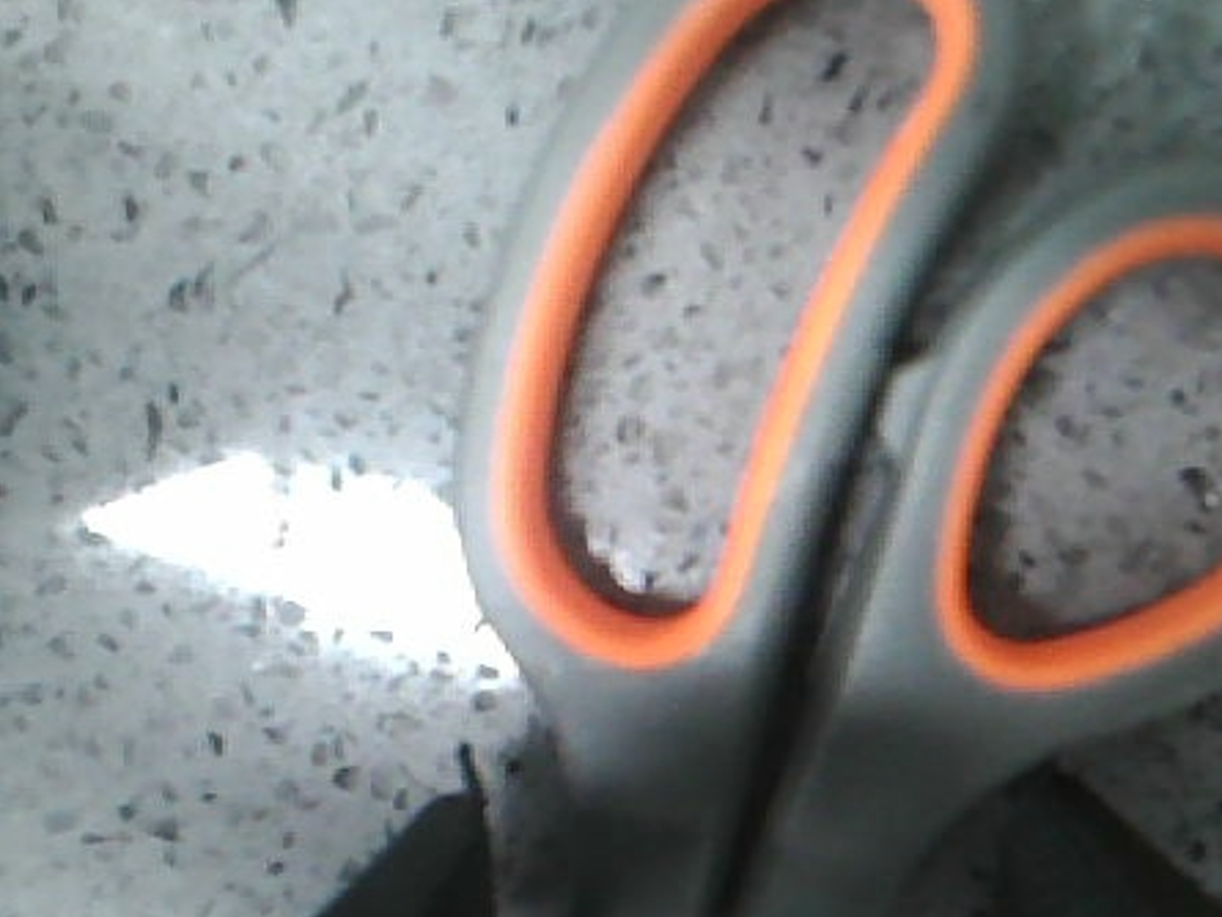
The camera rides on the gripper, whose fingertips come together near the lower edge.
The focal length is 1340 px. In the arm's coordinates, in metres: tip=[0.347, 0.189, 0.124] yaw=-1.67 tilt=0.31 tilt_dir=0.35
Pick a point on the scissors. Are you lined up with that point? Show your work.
Scissors: at (734, 910)
Going straight down, the gripper lands at: (764, 876)
Offset right in the image ≈ -0.003 m
Offset up in the image ≈ -0.003 m
Image right, in the arm's axes = (cos(yaw), sin(yaw)) = (cos(-1.67), sin(-1.67)) = (-0.099, -0.995)
Image up, in the arm's axes = (-sin(yaw), cos(yaw)) = (0.995, -0.099)
Move = offset right · image right + offset up · image up = -0.003 · (-0.099, -0.995) + (-0.003) · (0.995, -0.099) = (-0.003, 0.003) m
Target = tip + move = (0.347, 0.189) + (-0.003, 0.003) = (0.344, 0.192) m
Length of the move = √((-0.003)² + 0.003²) = 0.004 m
Lined up (within 0.02 m)? 0.004 < 0.02, so yes
